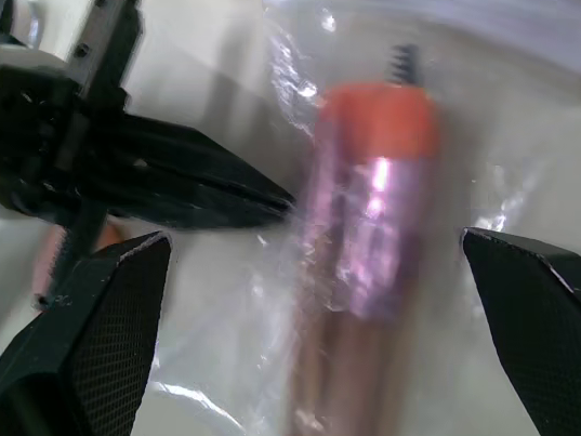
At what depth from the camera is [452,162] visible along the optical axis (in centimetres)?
11.3

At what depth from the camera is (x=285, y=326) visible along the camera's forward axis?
0.443 feet

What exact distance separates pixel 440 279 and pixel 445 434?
0.038 meters

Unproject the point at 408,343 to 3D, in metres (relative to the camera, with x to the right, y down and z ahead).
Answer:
(0.031, 0.033, 0.114)

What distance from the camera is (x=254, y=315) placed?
0.142m

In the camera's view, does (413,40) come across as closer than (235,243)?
Yes

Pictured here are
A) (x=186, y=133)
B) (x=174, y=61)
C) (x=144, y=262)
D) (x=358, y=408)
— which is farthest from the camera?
(x=174, y=61)

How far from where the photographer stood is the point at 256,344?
140 mm

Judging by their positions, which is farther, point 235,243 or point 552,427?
point 235,243

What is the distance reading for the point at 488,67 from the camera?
11.1 cm

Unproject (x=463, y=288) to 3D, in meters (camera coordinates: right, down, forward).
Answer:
(0.043, 0.017, 0.108)

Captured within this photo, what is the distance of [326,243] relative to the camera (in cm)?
11.7

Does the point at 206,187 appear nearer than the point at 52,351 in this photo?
No

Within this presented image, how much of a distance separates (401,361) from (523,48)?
85mm

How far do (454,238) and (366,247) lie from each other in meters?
0.023

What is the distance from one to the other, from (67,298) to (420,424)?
0.091 meters

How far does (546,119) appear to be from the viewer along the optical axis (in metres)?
0.103

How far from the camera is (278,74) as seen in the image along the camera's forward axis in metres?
0.152

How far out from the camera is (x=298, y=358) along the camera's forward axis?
0.126m

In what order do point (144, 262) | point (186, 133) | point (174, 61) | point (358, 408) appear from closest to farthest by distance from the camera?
1. point (144, 262)
2. point (358, 408)
3. point (186, 133)
4. point (174, 61)

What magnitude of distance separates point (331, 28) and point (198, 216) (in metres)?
0.075

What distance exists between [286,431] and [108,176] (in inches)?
3.87

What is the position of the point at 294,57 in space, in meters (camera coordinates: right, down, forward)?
(0.001, -0.056, 0.147)
